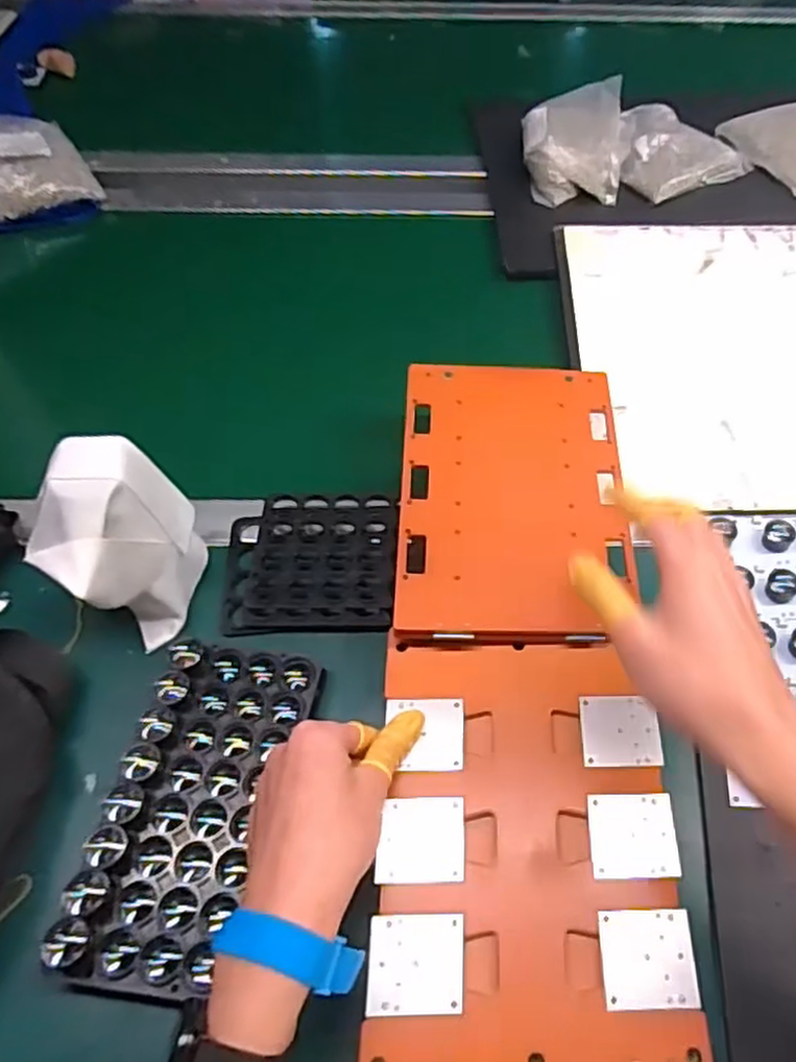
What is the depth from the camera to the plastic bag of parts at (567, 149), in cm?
83.6
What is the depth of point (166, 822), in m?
0.415
